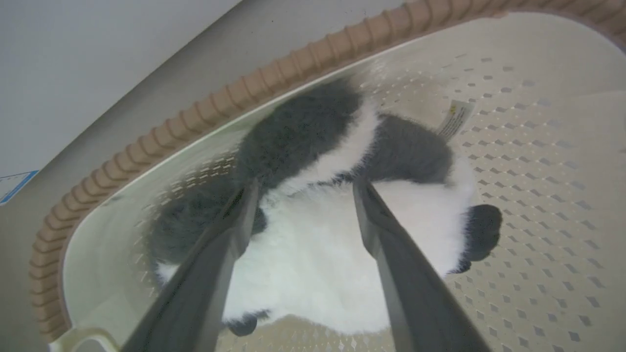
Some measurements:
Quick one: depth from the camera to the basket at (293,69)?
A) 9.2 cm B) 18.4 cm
A
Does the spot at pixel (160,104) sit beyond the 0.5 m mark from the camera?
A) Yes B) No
B
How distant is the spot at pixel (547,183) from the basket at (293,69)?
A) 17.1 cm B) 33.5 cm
A
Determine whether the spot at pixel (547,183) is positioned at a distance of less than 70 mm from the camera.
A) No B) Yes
A
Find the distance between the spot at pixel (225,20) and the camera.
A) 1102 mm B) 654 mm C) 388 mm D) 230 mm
D
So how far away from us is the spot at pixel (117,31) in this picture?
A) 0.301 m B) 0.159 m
B
